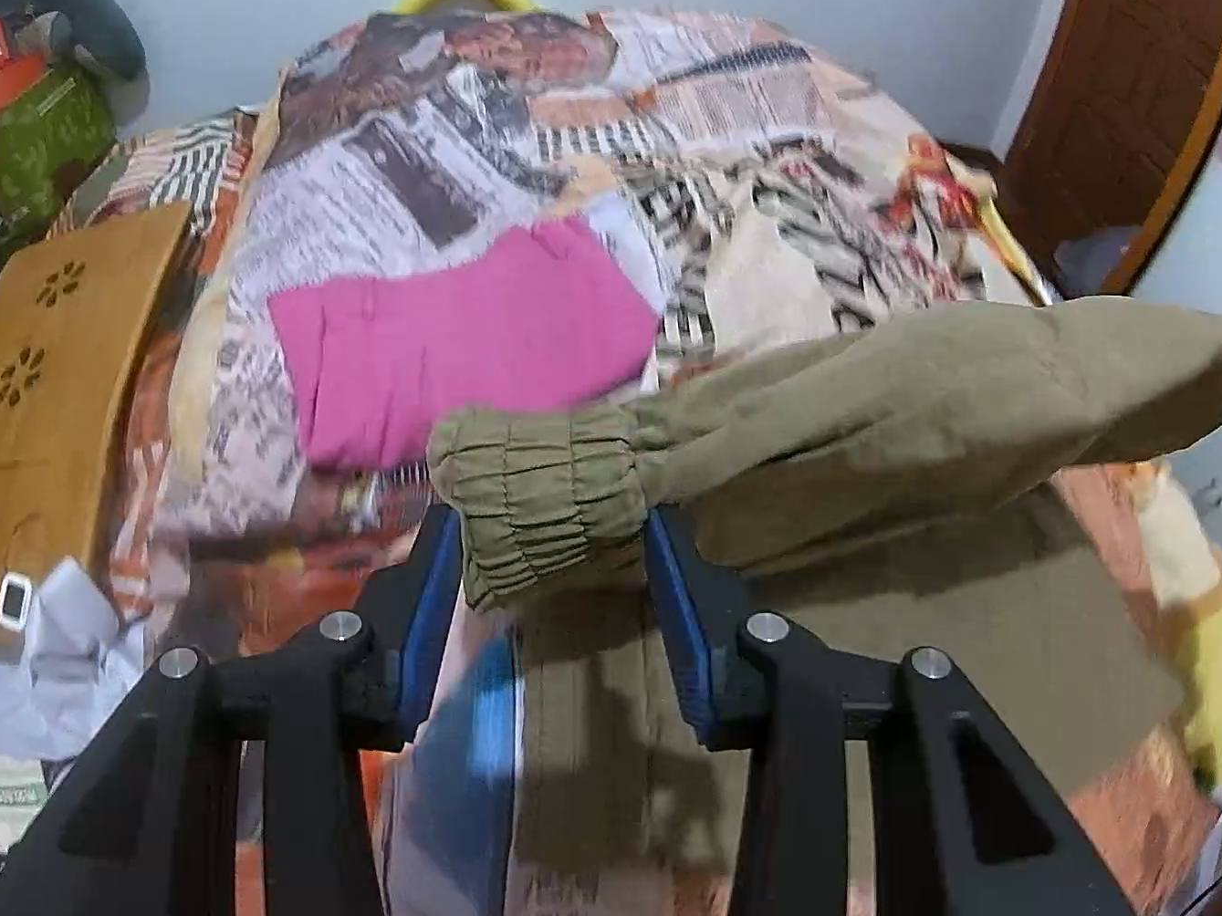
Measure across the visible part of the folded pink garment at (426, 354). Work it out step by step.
Physical size ≈ 24.4 cm
Edge pixels: (294, 391), (643, 295)
Size in the image = √((643 - 294)² + (391 - 295)²) = 362 px
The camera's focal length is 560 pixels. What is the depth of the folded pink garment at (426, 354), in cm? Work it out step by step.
Distance from the camera = focal length × physical size / size in the image = 560 × 24.4 / 362 = 37.7 cm
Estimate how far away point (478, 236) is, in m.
0.490
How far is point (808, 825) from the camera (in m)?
0.042
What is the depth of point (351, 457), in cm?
31.7
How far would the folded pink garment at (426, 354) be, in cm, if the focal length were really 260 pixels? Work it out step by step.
Distance from the camera = focal length × physical size / size in the image = 260 × 24.4 / 362 = 17.5 cm
